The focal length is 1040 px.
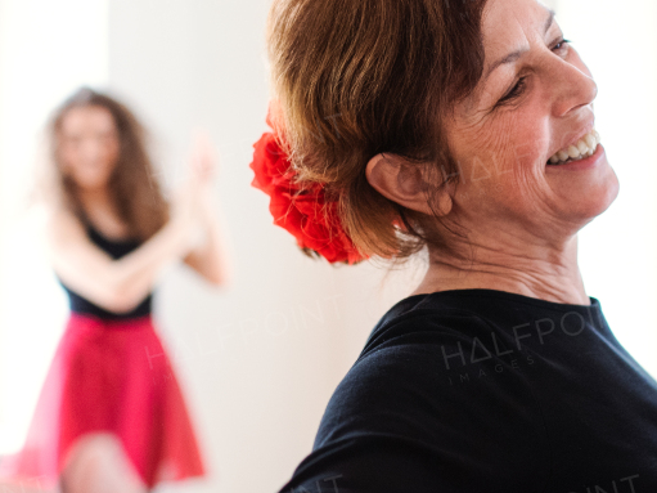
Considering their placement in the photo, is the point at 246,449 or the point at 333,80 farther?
the point at 246,449

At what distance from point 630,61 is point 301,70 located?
8.96ft

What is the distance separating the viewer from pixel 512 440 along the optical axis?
109 cm

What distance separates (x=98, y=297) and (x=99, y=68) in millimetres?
910

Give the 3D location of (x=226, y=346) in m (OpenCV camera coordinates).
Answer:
(-0.39, 0.40, 4.14)

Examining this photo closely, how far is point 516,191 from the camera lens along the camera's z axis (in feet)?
4.36

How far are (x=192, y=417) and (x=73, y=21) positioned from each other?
5.03ft

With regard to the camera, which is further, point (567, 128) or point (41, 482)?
point (41, 482)

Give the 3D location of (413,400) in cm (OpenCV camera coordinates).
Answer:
(9, 16, 104)

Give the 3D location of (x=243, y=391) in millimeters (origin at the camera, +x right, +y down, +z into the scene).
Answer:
(-332, 581, 4199)

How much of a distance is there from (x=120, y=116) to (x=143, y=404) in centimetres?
99

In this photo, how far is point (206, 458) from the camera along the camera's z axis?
4.11 metres

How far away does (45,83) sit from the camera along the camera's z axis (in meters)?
4.12

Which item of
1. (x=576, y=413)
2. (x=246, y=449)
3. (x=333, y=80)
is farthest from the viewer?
(x=246, y=449)

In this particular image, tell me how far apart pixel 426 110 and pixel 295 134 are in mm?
196

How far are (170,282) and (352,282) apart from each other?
76 cm

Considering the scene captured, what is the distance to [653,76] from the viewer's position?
3.82m

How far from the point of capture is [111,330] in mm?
3574

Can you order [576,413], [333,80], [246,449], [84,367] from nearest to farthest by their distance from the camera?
1. [576,413]
2. [333,80]
3. [84,367]
4. [246,449]

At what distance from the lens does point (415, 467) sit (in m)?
0.97

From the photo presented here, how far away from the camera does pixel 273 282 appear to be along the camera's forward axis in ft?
14.1

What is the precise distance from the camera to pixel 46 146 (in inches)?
144

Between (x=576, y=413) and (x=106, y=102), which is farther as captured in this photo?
(x=106, y=102)
